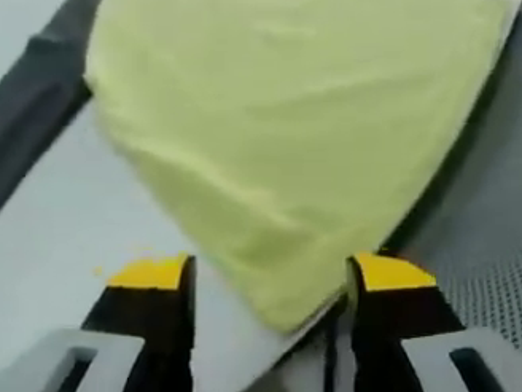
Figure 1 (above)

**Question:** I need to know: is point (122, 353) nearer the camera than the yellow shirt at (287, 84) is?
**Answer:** yep

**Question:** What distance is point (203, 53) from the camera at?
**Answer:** 25.7 centimetres

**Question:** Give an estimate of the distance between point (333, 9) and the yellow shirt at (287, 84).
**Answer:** 9.6 centimetres

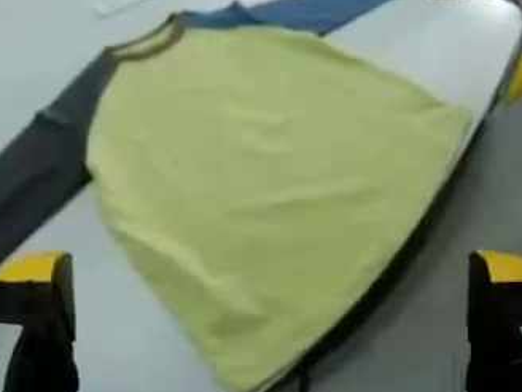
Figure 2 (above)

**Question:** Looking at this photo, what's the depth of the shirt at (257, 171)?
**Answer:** 31.2 centimetres

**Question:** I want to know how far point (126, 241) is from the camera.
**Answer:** 27.1 centimetres

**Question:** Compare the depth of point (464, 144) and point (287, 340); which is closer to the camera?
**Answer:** point (287, 340)

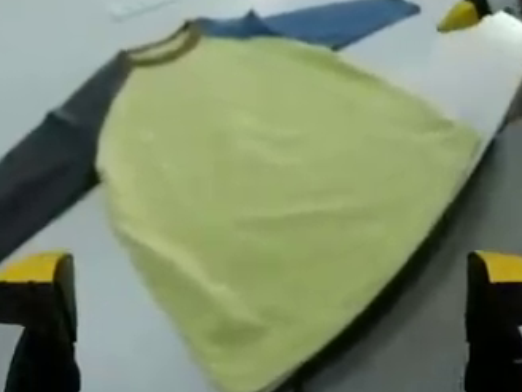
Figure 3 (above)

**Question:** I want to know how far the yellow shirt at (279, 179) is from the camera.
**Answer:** 31.8 centimetres

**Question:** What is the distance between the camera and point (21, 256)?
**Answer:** 26.1 centimetres

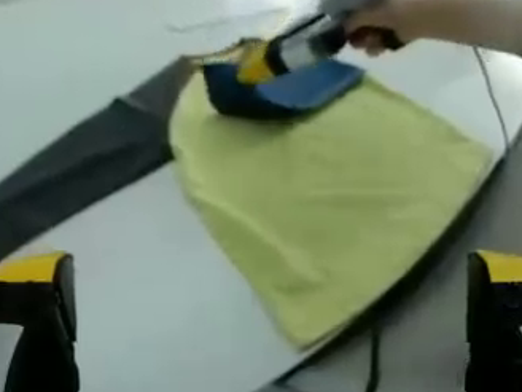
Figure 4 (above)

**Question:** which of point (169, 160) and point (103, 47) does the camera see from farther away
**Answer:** point (103, 47)

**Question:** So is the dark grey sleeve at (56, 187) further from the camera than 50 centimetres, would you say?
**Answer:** nope

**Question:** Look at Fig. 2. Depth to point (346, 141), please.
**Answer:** 33.0 centimetres

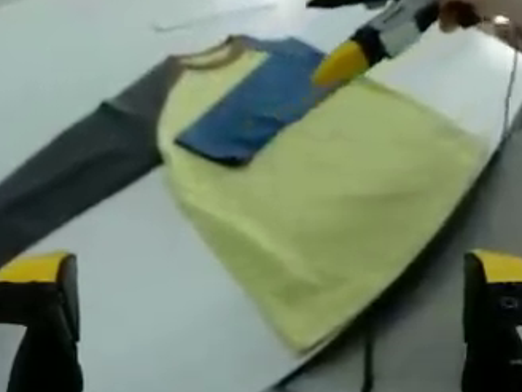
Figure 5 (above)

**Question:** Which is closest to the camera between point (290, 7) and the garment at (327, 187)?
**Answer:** the garment at (327, 187)

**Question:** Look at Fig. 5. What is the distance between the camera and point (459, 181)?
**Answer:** 35.4 centimetres

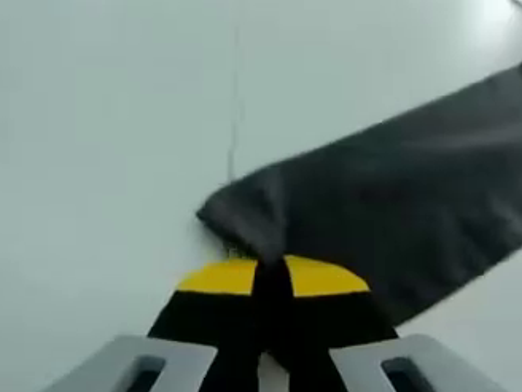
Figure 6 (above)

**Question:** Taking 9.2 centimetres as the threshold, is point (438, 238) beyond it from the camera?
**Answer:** yep

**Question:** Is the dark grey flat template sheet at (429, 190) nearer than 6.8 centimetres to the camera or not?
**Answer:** nope

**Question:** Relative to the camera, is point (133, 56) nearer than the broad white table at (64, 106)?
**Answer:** nope

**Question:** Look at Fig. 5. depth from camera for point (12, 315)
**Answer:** 7.4 centimetres

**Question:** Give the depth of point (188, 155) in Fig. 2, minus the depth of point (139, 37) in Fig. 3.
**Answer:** -14.6 centimetres

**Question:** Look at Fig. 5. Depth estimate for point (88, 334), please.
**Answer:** 23.2 centimetres

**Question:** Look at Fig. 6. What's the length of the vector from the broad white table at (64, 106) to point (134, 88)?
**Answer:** 4.6 centimetres

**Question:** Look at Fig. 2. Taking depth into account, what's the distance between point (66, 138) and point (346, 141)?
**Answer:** 30.7 centimetres

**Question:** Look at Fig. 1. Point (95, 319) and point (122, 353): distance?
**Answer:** 1.4 centimetres

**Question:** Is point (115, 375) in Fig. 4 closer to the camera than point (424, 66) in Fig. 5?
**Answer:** yep

